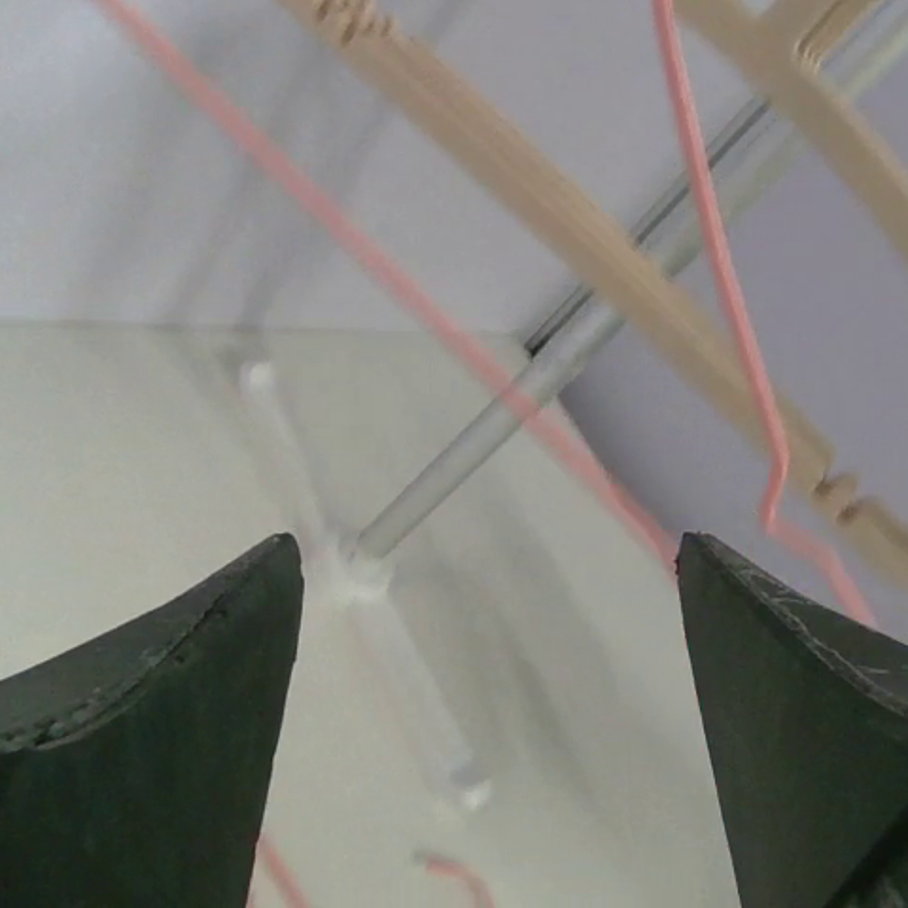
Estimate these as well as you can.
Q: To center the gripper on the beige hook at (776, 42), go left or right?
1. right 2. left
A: 1
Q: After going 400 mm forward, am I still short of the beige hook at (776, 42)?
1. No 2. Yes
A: 1
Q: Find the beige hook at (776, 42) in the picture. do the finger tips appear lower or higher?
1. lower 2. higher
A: 1
